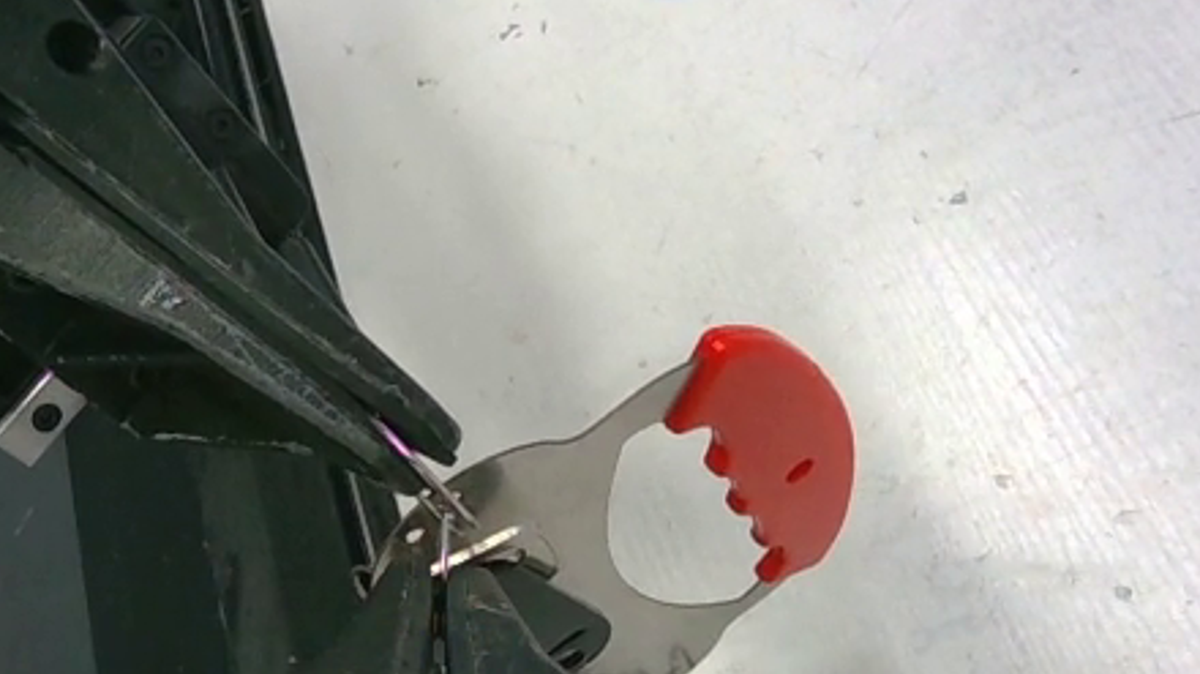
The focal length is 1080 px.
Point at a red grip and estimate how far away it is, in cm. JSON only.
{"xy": [775, 416], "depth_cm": 19.0}
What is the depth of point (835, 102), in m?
0.37
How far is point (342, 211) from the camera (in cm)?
46.8
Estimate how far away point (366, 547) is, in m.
0.42
